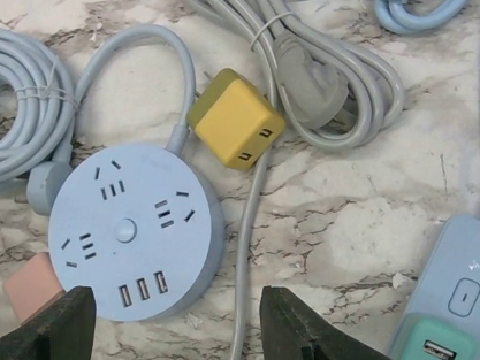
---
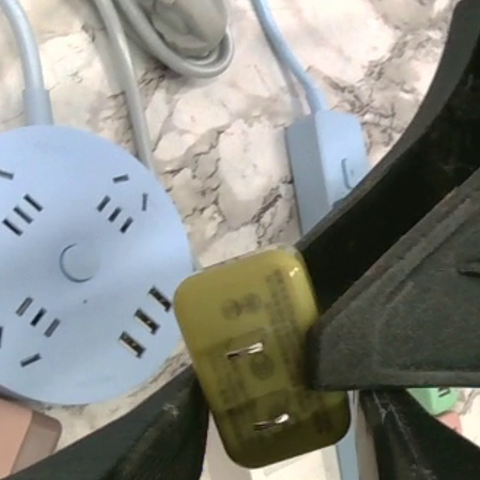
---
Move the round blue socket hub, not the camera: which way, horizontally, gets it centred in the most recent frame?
Right.

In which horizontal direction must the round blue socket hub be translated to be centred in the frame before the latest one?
Right.

